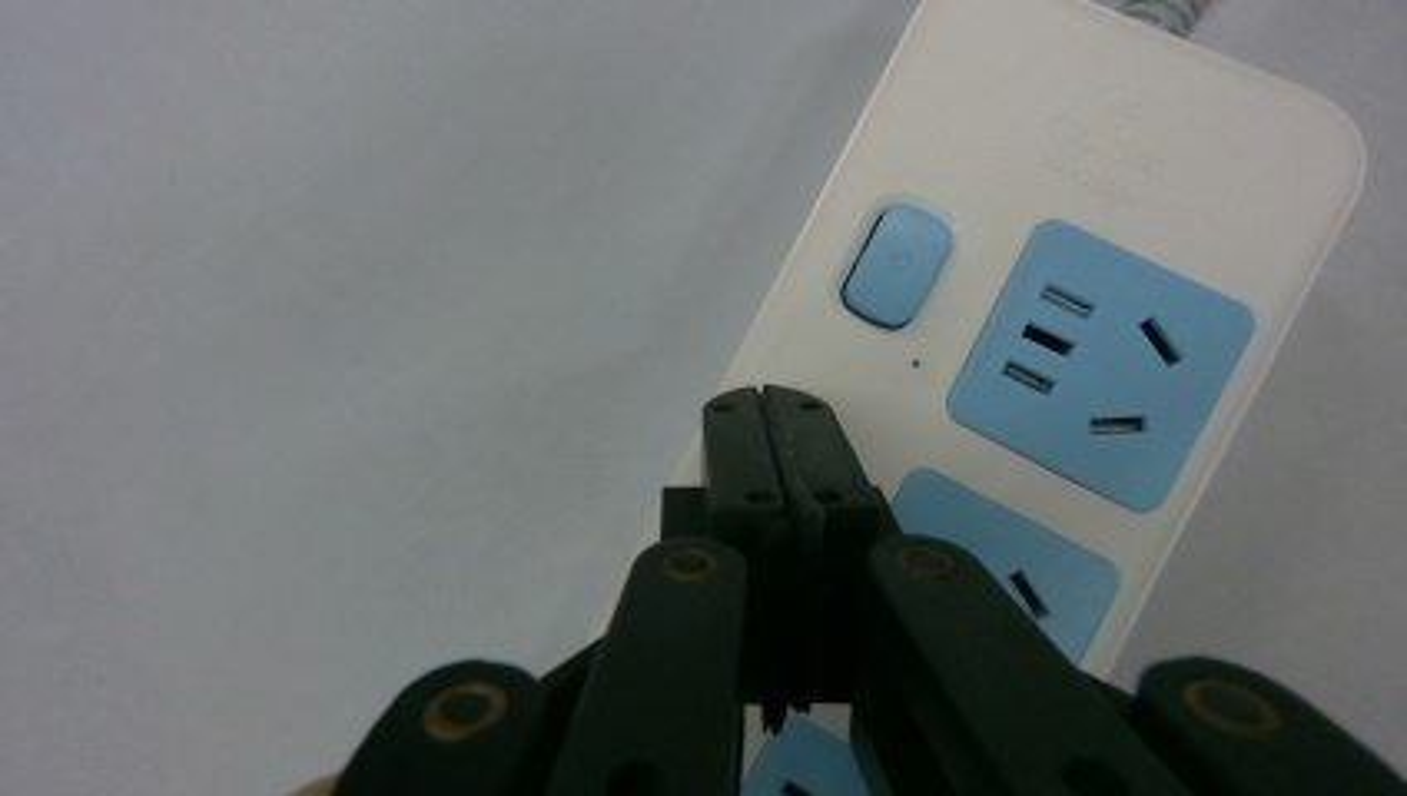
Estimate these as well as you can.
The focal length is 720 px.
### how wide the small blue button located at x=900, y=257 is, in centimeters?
About 1.2 cm.

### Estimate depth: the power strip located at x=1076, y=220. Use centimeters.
About 10.7 cm.

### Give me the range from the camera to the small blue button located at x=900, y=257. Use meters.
About 0.109 m.

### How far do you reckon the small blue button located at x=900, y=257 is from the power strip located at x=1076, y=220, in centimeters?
About 2.7 cm.

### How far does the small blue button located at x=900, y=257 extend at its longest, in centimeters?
About 1.8 cm.

